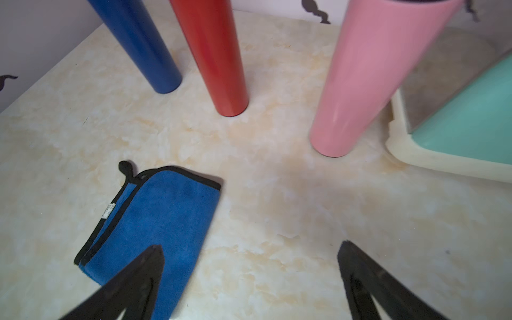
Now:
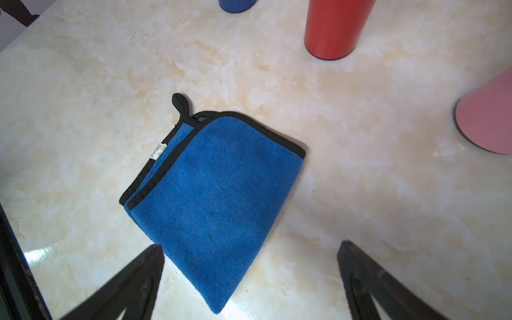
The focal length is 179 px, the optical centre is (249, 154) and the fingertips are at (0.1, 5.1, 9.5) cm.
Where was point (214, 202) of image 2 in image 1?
[155, 240]
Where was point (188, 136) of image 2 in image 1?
[132, 193]
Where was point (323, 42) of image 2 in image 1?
[226, 105]
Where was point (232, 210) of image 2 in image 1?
[170, 242]
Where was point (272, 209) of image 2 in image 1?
[199, 232]
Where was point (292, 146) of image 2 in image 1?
[210, 182]
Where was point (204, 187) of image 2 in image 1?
[147, 230]
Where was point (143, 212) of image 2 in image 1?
[96, 265]
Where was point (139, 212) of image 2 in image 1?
[92, 265]
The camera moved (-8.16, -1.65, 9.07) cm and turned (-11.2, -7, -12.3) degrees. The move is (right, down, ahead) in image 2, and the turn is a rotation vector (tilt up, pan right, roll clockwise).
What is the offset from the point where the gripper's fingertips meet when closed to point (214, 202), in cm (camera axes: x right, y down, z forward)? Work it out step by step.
Match in image 1: (155, 240)
Lens distortion: small
Without the rotation = (155, 240) rotated by (11.2, 7, 12.3) degrees = (175, 180)
Disparity in x = 175 - 214 = -39 px
Pixels from centre = 175 - 249 = -74 px
Depth = (focal length · move right - pixels from centre · move ahead) / disparity = (179 · (-8.16) - (-74) · 9.07) / (-39) = (-1460.64 - (-671.18)) / (-39) = -789.46 / (-39) = 20.2 cm
Right of the camera ≈ -4.0 cm
Down from the camera ≈ 5.1 cm
Offset = (right, down, depth) - fingertips = (-4.0, 5.1, 20.2) - (0.1, 5.1, 9.5) = (-4.1, 0.0, 10.7) cm
Would the fingertips close on that exact spot? no
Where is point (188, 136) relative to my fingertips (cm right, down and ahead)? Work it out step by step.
Match in image 1: (132, 193)
Lens distortion: small
Without the rotation = (132, 193) rotated by (11.2, 7, 12.3) degrees = (160, 135)
Disparity in x = 160 - 188 = -28 px
Pixels from centre = 160 - 249 = -89 px
Depth = (focal length · move right - pixels from centre · move ahead) / disparity = (179 · (-8.16) - (-89) · 9.07) / (-28) = (-1460.64 - (-807.23)) / (-28) = -653.41 / (-28) = 23.3 cm
Right of the camera ≈ -7.9 cm
Down from the camera ≈ -2.1 cm
Offset = (right, down, depth) - fingertips = (-7.9, -2.1, 23.3) - (0.1, 5.1, 9.5) = (-8.0, -7.2, 13.8) cm
Would the fingertips close on that exact spot? no
